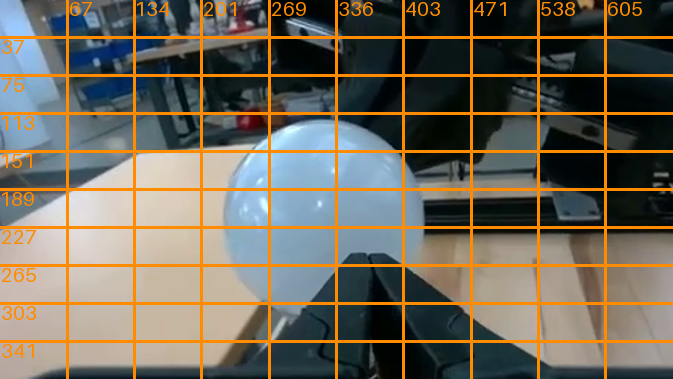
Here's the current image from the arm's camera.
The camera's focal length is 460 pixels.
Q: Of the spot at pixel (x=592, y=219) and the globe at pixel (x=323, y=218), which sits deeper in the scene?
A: The spot at pixel (x=592, y=219)
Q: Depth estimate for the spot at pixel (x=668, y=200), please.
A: 59 centimeters
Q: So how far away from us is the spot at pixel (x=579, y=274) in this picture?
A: 52 centimeters
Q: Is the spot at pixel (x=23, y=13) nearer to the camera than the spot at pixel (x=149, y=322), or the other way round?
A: The spot at pixel (x=149, y=322)
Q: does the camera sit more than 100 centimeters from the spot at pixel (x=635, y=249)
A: No
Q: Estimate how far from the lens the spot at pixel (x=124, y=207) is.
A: 96 centimeters
